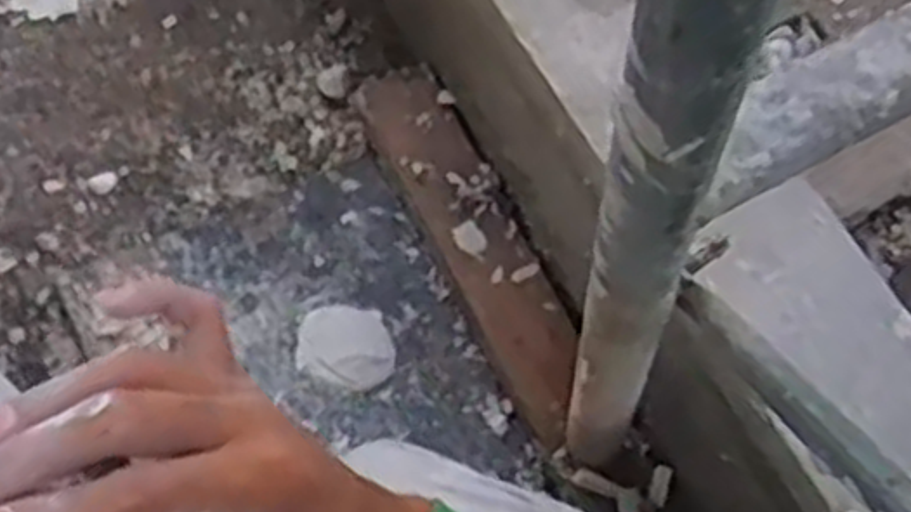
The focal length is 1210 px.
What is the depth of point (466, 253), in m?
0.955
